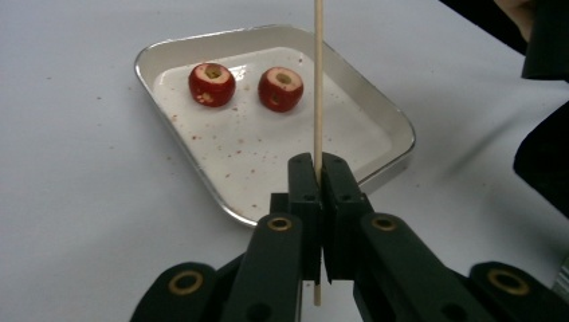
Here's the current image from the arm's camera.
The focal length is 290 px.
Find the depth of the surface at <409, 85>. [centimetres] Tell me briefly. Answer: Roughly 27.7 cm.
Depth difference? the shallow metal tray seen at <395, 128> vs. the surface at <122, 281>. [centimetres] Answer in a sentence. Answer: The gap is 9.2 cm.
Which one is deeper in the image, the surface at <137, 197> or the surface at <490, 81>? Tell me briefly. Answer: the surface at <490, 81>
